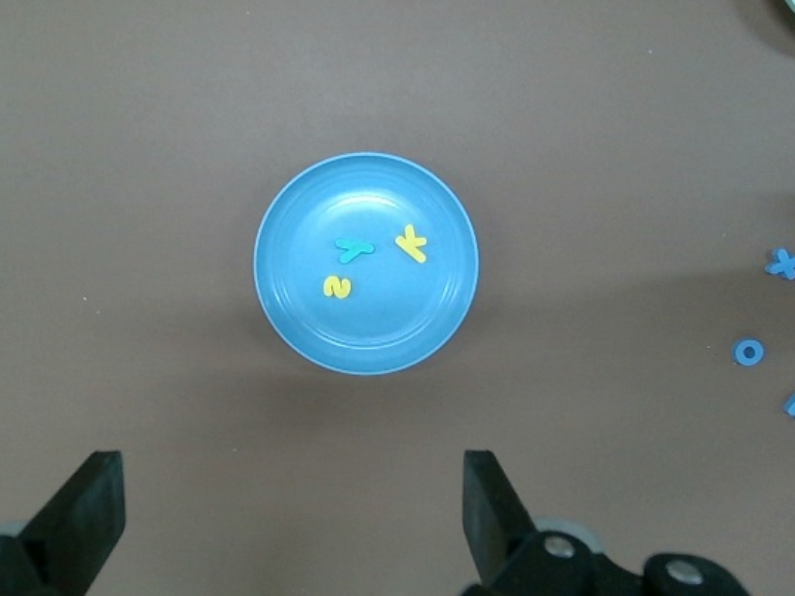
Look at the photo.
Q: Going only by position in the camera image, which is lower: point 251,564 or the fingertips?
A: Point 251,564
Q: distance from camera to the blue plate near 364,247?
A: 21 inches
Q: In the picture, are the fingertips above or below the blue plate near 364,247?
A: Below
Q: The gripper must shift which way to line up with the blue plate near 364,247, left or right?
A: Right
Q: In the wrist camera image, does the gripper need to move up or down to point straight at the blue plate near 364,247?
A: Up
